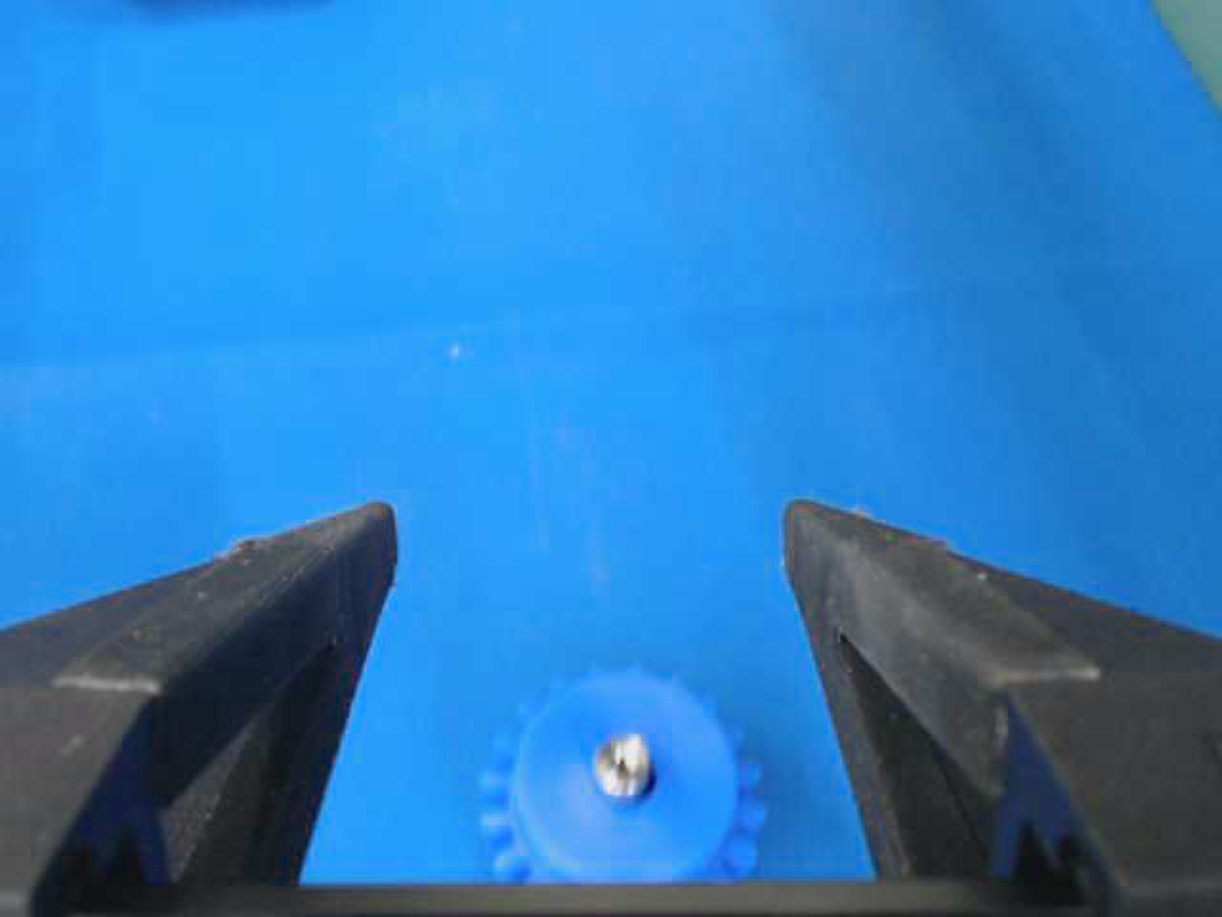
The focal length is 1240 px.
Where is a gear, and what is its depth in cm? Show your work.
Location: (621, 782)
Opposite edges: (481, 779), (758, 775)
Size in the image = √((758 - 481)² + (779 - 775)²) = 277 px
Actual size ≈ 6.2 cm
Distance from the camera = focal length × actual size / size in the image = 1240 × 6.2 / 277 = 27.8 cm
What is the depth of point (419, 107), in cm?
44.1
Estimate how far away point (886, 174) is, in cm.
42.9
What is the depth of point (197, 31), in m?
0.46
